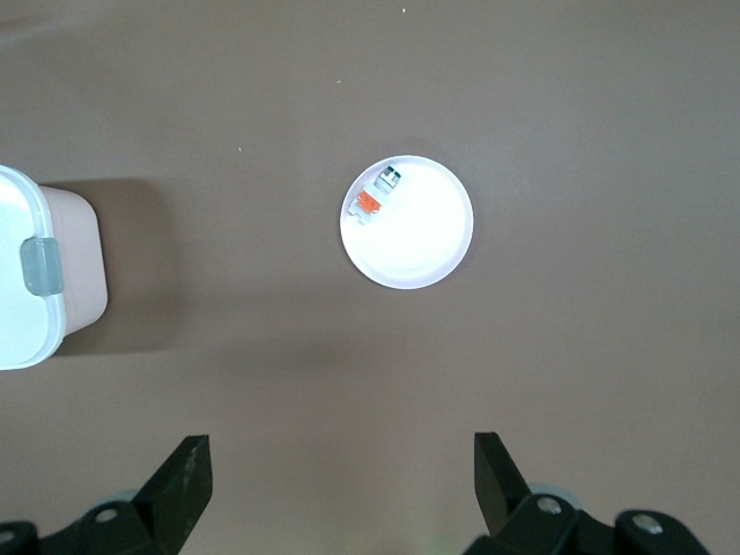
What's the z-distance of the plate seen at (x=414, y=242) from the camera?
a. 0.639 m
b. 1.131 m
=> a
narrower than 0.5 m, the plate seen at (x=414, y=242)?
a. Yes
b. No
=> a
